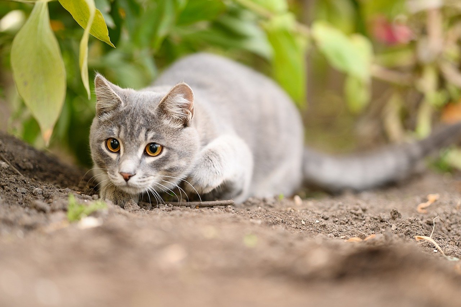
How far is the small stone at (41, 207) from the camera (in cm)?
165.1
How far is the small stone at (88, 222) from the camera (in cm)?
144.8
